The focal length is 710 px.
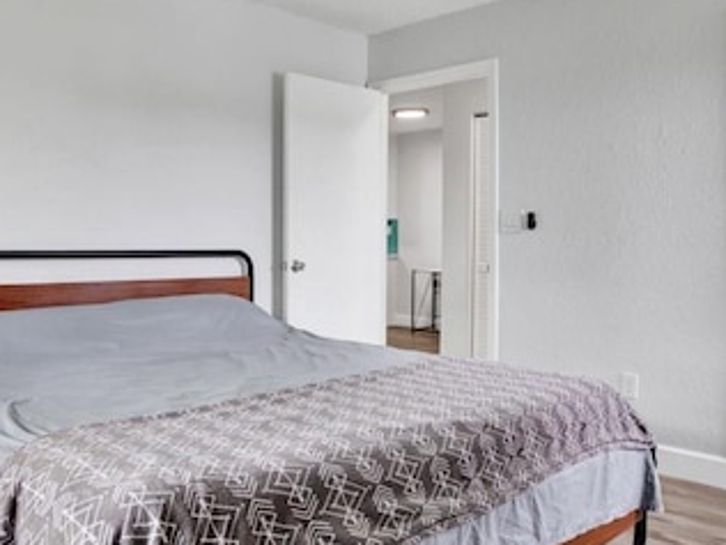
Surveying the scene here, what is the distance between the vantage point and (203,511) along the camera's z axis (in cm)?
126

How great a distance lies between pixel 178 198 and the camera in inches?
146

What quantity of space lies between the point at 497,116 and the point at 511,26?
1.68ft

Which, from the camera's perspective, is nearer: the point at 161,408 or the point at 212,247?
the point at 161,408

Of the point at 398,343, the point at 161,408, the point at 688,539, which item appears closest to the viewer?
the point at 161,408

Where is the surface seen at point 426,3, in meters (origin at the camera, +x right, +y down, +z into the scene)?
(0.35, -1.59, 4.25)

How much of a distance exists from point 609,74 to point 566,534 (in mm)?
2552

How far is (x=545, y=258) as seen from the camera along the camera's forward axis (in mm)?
4167

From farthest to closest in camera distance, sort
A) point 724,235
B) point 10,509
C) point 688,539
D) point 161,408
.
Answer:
point 724,235 > point 688,539 > point 161,408 > point 10,509

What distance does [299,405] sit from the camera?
6.52ft

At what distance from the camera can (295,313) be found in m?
4.24

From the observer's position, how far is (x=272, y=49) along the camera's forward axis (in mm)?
4205

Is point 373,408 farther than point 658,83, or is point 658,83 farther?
point 658,83

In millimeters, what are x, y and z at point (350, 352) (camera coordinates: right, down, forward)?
(-65, 320, 2916)

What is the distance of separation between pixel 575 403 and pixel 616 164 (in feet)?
6.48

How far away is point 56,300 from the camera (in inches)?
122

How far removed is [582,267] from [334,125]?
164 cm

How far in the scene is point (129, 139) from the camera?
11.4ft

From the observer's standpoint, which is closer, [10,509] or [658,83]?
[10,509]

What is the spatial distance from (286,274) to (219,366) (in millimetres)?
1617

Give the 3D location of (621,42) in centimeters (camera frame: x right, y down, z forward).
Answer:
(129, -118, 385)

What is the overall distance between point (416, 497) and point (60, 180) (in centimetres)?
236

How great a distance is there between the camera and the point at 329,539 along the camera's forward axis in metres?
1.45
